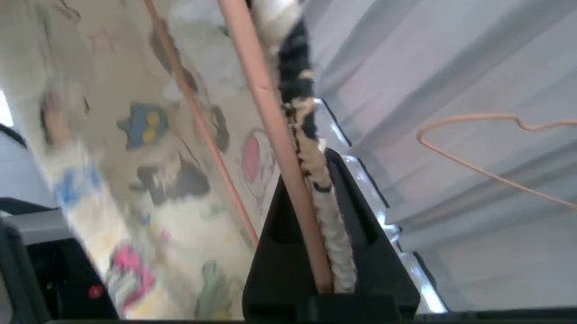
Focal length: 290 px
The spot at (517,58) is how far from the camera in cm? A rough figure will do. 96 centimeters
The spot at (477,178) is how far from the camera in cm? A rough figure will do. 114 centimeters
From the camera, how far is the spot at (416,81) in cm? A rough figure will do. 126 centimeters
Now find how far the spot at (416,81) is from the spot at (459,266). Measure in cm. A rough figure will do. 85 centimeters
